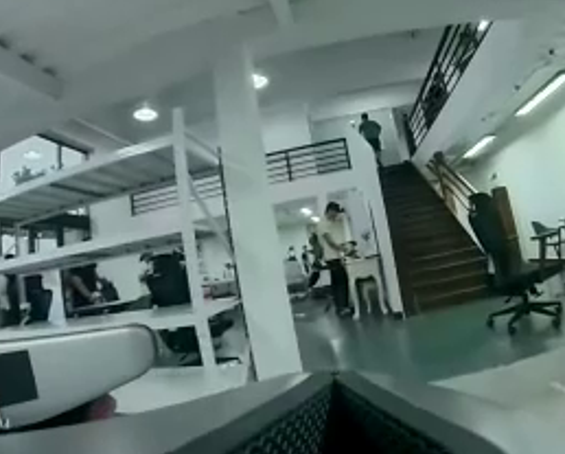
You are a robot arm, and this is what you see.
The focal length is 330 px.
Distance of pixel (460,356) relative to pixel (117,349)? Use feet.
7.5 ft
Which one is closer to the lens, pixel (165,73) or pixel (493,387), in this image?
pixel (493,387)
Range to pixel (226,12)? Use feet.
6.1 ft
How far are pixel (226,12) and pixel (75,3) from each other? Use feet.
3.0 ft
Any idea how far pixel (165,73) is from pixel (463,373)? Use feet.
8.6 ft
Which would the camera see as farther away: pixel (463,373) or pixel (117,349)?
pixel (463,373)
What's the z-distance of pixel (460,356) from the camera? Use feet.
6.2 ft
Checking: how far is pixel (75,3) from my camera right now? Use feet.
5.1 ft
